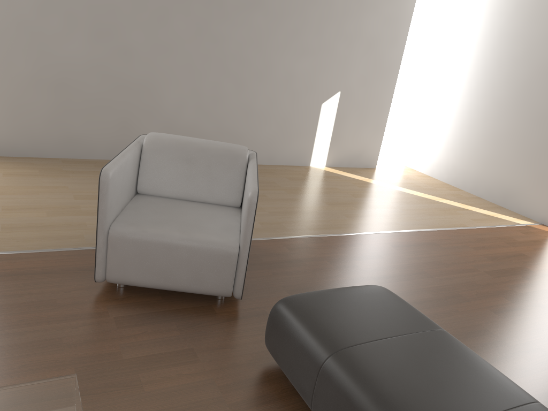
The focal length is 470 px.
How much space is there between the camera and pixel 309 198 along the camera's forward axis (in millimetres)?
4565

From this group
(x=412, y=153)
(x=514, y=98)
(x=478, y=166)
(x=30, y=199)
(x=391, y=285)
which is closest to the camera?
(x=391, y=285)

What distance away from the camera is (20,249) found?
273 centimetres

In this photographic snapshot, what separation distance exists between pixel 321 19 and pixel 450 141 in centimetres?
233

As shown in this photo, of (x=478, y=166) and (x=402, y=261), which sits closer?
(x=402, y=261)

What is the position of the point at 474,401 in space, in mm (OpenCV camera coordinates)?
(661, 643, 1560)

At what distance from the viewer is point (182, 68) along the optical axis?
15.4ft

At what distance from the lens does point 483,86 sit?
18.7 feet

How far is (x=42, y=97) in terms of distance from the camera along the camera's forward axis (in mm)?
4227

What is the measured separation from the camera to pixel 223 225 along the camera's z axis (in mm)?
2566

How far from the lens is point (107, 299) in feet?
7.83

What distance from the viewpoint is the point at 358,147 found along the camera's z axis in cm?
609

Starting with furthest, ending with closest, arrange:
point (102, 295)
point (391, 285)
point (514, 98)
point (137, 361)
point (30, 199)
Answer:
point (514, 98), point (30, 199), point (391, 285), point (102, 295), point (137, 361)

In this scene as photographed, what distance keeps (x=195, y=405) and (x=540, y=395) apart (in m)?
1.61

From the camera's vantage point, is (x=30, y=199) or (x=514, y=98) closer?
(x=30, y=199)

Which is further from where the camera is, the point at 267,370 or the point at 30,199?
the point at 30,199

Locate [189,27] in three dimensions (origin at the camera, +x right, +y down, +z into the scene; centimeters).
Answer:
(-82, -172, 459)

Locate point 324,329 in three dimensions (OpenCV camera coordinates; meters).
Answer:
(0.19, 0.48, 1.84)

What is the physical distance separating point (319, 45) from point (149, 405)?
4457 mm

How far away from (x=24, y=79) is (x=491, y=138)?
16.3 feet

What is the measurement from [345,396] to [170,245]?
1.15 m

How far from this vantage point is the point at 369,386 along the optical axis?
5.14 ft

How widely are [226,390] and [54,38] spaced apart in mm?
3540
